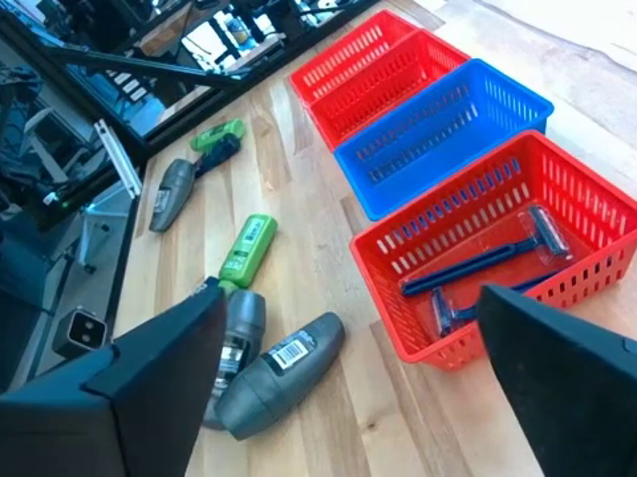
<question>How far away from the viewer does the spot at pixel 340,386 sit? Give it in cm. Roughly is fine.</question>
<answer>Roughly 32 centimeters from the viewpoint.</answer>
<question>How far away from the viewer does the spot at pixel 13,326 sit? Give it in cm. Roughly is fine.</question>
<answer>Looks like 244 centimeters.</answer>
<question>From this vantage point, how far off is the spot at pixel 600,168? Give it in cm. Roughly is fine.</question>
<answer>Roughly 31 centimeters from the viewpoint.</answer>
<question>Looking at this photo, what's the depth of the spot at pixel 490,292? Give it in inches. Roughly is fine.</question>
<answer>Roughly 4 inches from the viewpoint.</answer>
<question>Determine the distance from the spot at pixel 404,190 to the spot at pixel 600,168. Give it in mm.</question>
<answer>Looks like 154 millimeters.</answer>
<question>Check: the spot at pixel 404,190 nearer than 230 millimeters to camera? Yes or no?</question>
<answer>no</answer>
